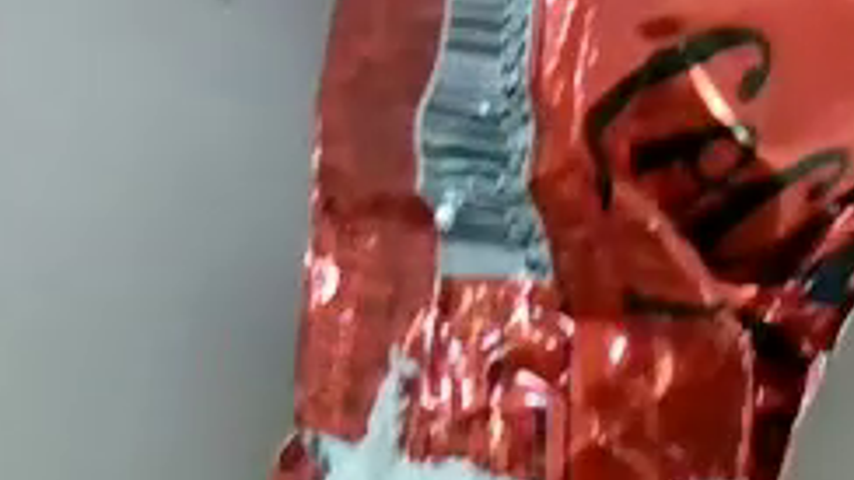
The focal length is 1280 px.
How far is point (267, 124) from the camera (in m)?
0.122
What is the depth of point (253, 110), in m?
0.121
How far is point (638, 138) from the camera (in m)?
0.090
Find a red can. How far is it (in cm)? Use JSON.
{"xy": [638, 50], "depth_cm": 8.8}
